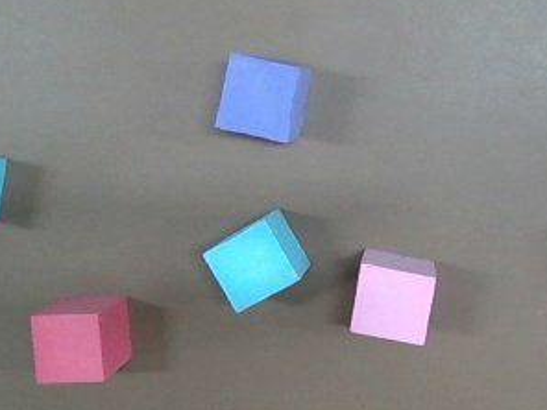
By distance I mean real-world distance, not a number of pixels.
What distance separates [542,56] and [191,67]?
0.306m

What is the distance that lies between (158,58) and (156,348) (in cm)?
26.5

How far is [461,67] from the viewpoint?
0.598 meters

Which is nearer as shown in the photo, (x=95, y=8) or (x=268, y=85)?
(x=268, y=85)

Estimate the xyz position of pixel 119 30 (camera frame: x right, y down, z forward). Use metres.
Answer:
(-0.133, -0.154, 0.656)

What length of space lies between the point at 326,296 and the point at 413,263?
88 mm

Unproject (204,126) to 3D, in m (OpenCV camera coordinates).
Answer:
(-0.059, -0.070, 0.655)

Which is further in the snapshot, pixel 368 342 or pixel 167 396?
pixel 167 396

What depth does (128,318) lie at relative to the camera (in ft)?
2.277

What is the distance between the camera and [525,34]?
58.2 centimetres

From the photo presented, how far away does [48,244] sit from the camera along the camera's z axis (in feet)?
2.299

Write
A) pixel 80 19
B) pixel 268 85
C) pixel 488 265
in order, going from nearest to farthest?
pixel 268 85, pixel 488 265, pixel 80 19

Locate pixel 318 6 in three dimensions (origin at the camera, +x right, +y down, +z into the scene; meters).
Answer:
(0.040, -0.171, 0.616)

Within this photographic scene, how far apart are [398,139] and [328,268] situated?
13.3 cm

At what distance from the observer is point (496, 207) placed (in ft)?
2.000

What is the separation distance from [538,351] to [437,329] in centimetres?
9.5

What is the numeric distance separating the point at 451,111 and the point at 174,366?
1.138 feet

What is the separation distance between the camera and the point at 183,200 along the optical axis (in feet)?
2.195

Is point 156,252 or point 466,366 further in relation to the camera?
point 156,252

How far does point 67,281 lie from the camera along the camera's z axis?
703 millimetres

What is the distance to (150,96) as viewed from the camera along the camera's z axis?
2.166 feet

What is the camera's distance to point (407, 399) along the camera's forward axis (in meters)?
0.653

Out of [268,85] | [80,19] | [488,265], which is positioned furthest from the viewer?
[80,19]
